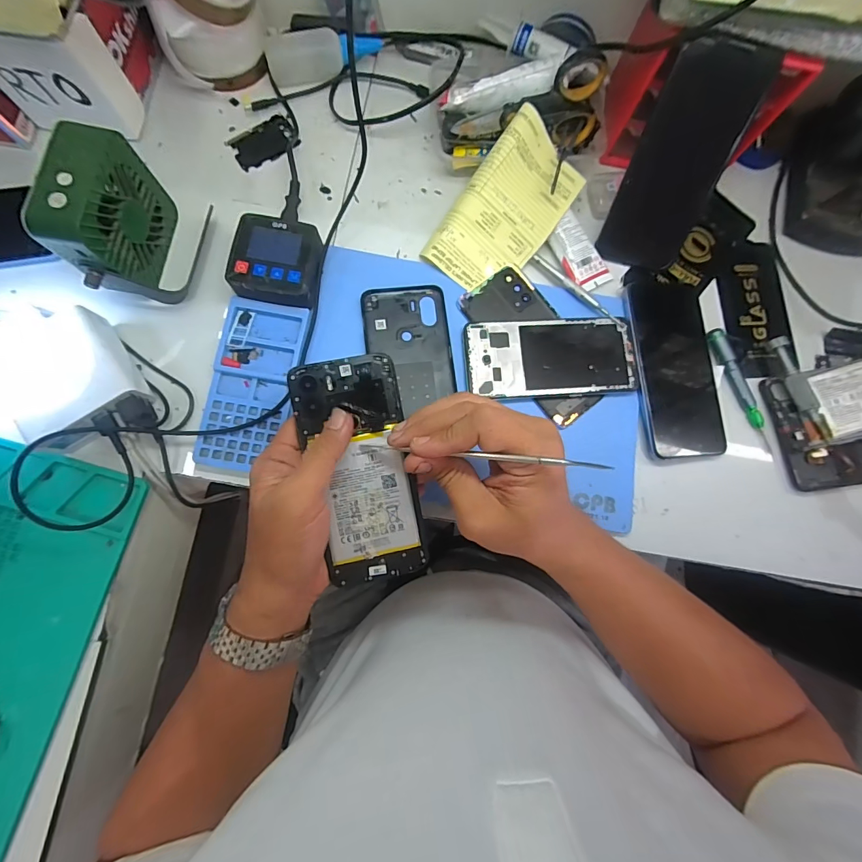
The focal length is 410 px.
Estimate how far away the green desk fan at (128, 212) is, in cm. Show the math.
Edges: (31, 185), (202, 250)
Actual size across the line of sight ≈ 15.1 cm
Apparent size = sqrt((202 - 31)^2 + (250 - 185)^2) = 183 px
Distance from the camera = focal length * actual size / apparent size = 410 * 15.1 / 183 = 33.8 cm
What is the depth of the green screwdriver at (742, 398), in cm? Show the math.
Edges: (712, 329), (769, 452)
Actual size across the line of sight ≈ 12.8 cm
Apparent size = sqrt((769 - 712)^2 + (452 - 329)^2) = 136 px
Distance from the camera = focal length * actual size / apparent size = 410 * 12.8 / 136 = 38.6 cm
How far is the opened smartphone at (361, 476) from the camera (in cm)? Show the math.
Edges: (338, 358), (379, 578)
Actual size across the line of sight ≈ 15.9 cm
Apparent size = sqrt((379 - 338)^2 + (578 - 358)^2) = 224 px
Distance from the camera = focal length * actual size / apparent size = 410 * 15.9 / 224 = 29.1 cm
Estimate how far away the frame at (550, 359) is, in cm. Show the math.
Edges: (465, 362), (634, 356)
Actual size across the line of sight ≈ 15.5 cm
Apparent size = sqrt((634 - 465)^2 + (362 - 356)^2) = 169 px
Distance from the camera = focal length * actual size / apparent size = 410 * 15.5 / 169 = 37.6 cm
